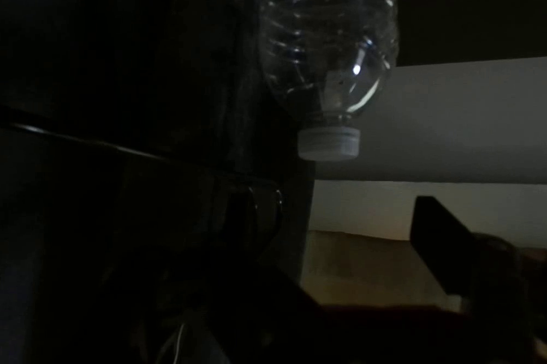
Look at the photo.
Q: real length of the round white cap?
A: Approximately 0.026 m.
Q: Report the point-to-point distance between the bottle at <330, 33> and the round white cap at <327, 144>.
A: My estimate is 0.045 m.
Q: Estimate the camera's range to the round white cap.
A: Roughly 0.168 m from the viewpoint.
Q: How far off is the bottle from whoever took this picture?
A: About 0.164 m from the camera.
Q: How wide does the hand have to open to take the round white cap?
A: 0.015 m, roughly.
